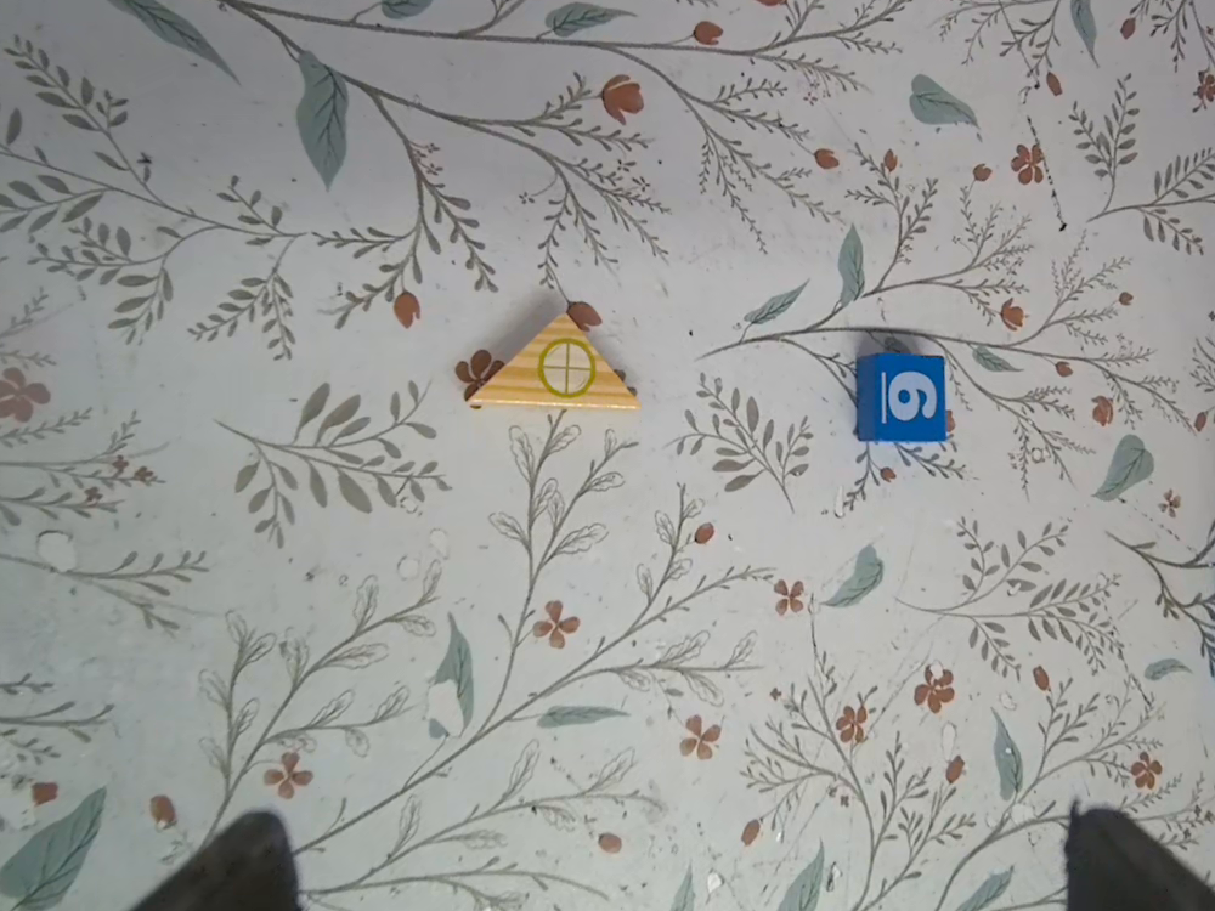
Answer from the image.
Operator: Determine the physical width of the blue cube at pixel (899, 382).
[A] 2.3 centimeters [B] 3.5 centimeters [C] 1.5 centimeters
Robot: [B]
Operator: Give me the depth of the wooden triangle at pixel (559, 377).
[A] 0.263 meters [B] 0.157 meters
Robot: [A]
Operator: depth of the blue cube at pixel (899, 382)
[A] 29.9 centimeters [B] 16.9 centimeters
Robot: [A]
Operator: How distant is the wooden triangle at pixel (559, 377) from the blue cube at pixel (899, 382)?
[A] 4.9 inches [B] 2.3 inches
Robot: [A]
